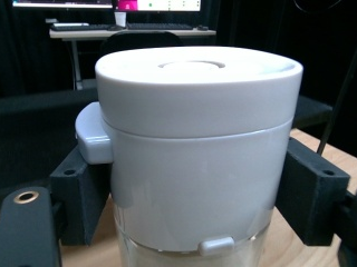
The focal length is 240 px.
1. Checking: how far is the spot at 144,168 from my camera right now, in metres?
0.065
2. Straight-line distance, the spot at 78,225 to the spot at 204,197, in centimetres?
3.9
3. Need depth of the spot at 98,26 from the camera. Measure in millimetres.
1534
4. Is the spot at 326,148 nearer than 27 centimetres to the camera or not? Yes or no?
no
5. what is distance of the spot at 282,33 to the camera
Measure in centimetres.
135.8
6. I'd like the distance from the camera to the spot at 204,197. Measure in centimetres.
6.6
